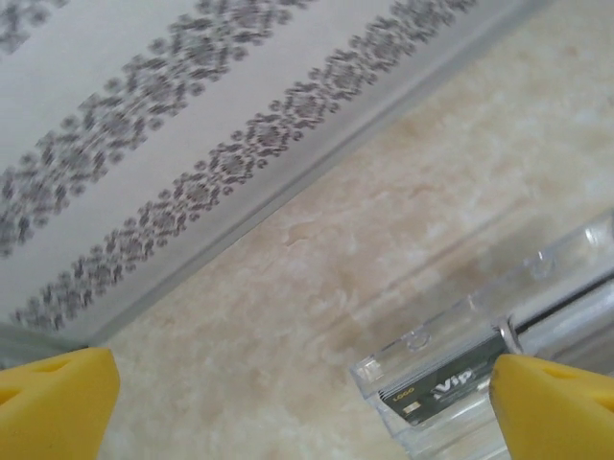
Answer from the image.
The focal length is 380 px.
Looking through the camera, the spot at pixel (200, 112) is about 42cm away.
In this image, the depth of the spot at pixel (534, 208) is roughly 35cm.
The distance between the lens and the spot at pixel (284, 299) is 44cm.
